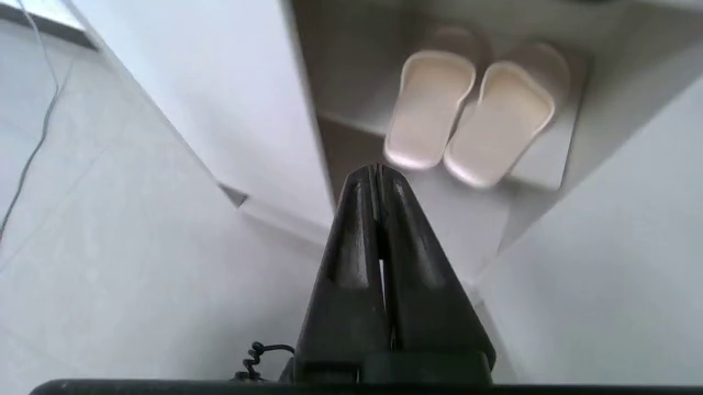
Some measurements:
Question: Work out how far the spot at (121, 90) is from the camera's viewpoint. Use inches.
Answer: 40.6 in

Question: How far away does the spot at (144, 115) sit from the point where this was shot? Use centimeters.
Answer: 99.0 cm

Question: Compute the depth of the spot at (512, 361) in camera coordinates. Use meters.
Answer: 0.644 m

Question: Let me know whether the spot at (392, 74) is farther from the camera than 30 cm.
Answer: yes

